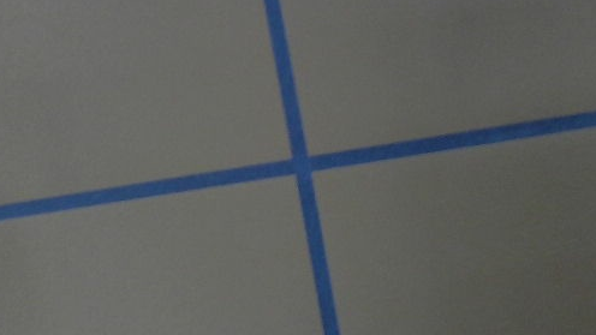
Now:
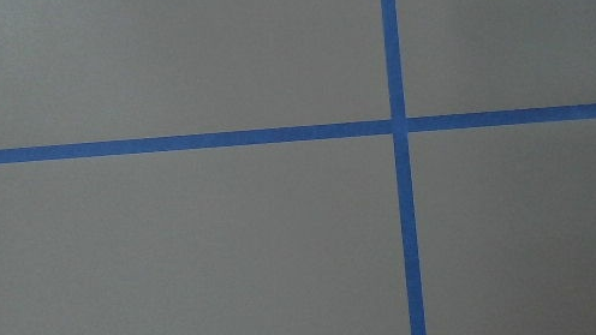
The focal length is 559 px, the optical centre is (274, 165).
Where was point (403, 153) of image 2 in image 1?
[308, 194]
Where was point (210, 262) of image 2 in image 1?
[113, 327]
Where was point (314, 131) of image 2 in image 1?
[210, 179]
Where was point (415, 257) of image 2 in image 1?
[329, 306]
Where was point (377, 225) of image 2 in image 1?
[286, 274]
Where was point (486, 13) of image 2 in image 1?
[387, 34]
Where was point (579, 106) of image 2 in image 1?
[496, 128]
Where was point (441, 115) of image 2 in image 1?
[346, 151]
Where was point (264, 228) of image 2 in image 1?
[167, 287]
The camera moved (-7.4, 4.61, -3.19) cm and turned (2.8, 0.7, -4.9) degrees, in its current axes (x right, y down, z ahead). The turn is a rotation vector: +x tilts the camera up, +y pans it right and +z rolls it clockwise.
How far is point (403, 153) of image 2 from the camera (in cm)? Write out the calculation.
Match in image 1: (308, 194)
Lens distortion: small
With the camera's turn undone = (308, 194) rotated by (-2.8, -0.7, 4.9) degrees = (297, 224)
Shift in x = 297 - 403 = -106 px
Pixels from centre = 297 - 274 = 23 px
Depth = (focal length * move right - pixels from centre * move ahead) / shift = (559 * (-7.4) - 23 * (-3.19)) / (-106) = (-4136.6 - (-73.37)) / (-106) = -4063.23 / (-106) = 38.3 cm
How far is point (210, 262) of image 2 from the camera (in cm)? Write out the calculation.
Match in image 1: (113, 327)
Lens distortion: small
With the camera's turn undone = (113, 327) rotated by (-2.8, -0.7, 4.9) degrees = (88, 343)
Shift in x = 88 - 210 = -122 px
Pixels from centre = 88 - 274 = -186 px
Depth = (focal length * move right - pixels from centre * move ahead) / shift = (559 * (-7.4) - (-186) * (-3.19)) / (-122) = (-4136.6 - 593.34) / (-122) = -4729.94 / (-122) = 38.8 cm
